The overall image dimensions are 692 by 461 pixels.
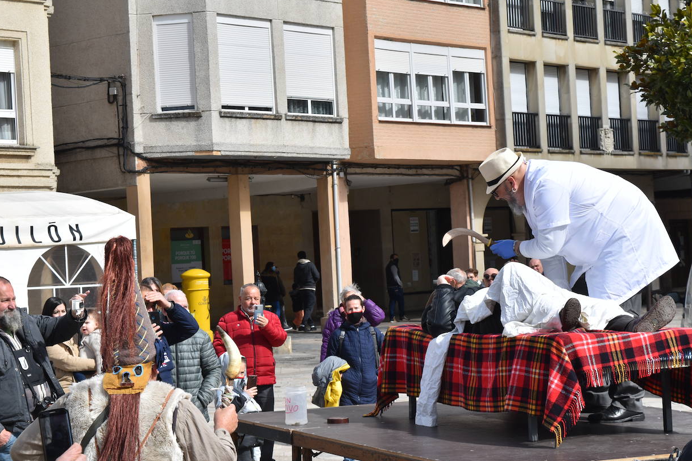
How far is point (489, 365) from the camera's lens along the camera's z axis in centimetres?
570

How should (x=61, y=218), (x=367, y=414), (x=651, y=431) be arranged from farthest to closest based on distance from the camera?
1. (x=61, y=218)
2. (x=367, y=414)
3. (x=651, y=431)

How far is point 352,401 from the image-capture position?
34.9ft

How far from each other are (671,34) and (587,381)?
13525mm

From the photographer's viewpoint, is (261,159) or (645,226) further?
(261,159)

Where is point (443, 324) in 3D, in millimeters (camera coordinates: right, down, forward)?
(543, 524, 6154)

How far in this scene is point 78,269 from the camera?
730 inches

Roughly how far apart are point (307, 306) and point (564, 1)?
11.2 m

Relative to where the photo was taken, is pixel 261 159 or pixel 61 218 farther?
pixel 261 159

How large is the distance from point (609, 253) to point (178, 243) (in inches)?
981

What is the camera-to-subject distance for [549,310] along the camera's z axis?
5.66 m

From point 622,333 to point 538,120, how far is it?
972 inches

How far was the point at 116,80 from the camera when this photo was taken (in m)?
23.0

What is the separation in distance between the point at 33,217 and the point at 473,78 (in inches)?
566

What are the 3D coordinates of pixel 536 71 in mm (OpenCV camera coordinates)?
(5104, -4266, 29651)

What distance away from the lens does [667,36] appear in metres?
17.8

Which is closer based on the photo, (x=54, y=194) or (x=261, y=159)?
(x=54, y=194)

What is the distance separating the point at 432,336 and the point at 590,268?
993mm

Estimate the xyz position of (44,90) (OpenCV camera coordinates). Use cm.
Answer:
(-571, -265, 2099)

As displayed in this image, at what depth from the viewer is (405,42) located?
26738 millimetres

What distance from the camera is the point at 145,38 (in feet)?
75.5

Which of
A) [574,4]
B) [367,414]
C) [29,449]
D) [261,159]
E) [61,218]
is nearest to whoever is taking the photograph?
[29,449]

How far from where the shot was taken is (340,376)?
406 inches
